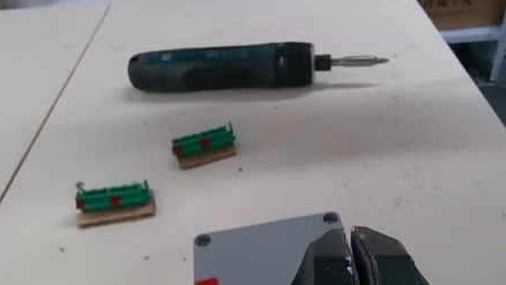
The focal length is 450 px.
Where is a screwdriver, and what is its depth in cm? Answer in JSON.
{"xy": [271, 64], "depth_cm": 39.6}
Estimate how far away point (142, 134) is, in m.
0.37
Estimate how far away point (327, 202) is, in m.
0.31
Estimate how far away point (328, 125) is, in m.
0.37
